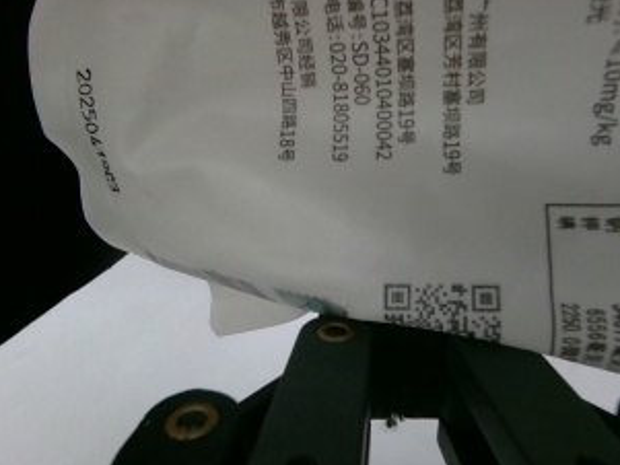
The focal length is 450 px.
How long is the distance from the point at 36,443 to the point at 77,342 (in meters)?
0.08

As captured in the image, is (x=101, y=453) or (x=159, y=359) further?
(x=159, y=359)

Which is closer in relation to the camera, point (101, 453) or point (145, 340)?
point (101, 453)

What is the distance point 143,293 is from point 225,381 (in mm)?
140

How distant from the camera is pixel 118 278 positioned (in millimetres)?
385

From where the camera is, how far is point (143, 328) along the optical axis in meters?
0.31

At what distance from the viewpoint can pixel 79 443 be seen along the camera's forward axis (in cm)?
24.8

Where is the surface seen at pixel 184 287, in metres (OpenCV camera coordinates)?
(-0.090, 0.040, 0.334)

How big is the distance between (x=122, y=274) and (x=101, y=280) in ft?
0.07

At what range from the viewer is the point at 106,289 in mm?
380

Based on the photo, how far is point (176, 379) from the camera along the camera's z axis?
257 millimetres

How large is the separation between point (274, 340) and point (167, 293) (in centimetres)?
12.0

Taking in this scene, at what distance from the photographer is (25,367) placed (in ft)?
1.08

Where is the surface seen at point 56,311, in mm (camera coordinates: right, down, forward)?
(-205, 65, 381)

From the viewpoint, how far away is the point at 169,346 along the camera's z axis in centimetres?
28.4

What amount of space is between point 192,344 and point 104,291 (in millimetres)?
140

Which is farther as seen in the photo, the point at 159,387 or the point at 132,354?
the point at 132,354

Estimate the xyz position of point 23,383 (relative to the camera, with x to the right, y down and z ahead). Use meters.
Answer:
(-0.191, 0.102, 0.314)

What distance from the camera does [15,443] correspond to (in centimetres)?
26.9

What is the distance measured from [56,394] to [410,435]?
0.754ft

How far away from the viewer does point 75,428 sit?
25.8cm
